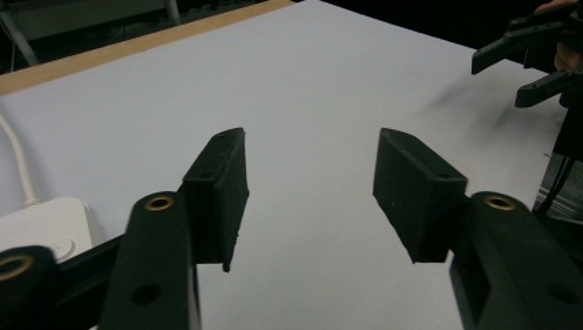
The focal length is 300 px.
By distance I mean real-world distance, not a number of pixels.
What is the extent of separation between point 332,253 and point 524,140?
27.6 cm

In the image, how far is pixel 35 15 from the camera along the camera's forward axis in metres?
1.430

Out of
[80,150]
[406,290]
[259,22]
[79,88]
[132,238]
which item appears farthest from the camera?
[259,22]

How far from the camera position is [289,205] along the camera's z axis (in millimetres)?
257

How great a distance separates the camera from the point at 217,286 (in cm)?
20.5

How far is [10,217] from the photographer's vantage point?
199mm

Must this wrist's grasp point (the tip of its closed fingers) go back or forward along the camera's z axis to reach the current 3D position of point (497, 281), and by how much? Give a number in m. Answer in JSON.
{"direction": "back", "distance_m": 0.055}

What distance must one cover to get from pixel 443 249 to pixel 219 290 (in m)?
0.164

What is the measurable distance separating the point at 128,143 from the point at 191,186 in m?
0.269

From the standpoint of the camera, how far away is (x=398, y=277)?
0.215 metres

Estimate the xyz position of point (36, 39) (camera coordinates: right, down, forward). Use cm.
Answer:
(-128.1, -63.3, 148.8)

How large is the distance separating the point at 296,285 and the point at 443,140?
0.768 ft

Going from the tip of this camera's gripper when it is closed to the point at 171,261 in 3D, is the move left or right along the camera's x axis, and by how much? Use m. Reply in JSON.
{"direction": "left", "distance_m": 0.033}

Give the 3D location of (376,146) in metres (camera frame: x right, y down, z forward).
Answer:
(0.090, -0.020, 0.319)

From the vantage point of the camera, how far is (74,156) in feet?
0.945

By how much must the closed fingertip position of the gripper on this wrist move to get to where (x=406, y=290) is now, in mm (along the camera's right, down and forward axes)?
(70, 86, 97)

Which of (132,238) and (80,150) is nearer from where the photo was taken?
(132,238)

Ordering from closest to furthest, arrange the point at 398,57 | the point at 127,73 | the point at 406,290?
the point at 406,290
the point at 127,73
the point at 398,57

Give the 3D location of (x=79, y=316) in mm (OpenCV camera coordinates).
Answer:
(-46, 33, 64)

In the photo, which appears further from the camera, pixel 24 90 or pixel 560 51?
pixel 24 90

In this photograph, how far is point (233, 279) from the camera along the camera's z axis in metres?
0.209

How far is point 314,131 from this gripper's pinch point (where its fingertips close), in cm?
22.5

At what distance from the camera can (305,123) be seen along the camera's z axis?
13.50 inches

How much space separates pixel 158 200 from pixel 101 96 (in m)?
0.358

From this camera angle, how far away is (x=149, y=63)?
16.73 inches

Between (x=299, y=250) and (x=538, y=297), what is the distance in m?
0.187

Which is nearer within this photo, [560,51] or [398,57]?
[560,51]
